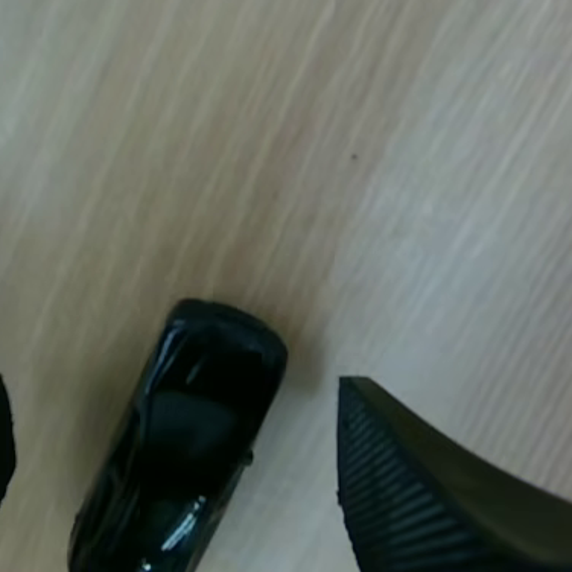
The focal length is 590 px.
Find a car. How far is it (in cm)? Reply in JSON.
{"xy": [180, 451], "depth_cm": 11.9}
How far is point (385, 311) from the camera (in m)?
0.136
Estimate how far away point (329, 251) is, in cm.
13.3
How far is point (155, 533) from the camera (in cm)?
11.9
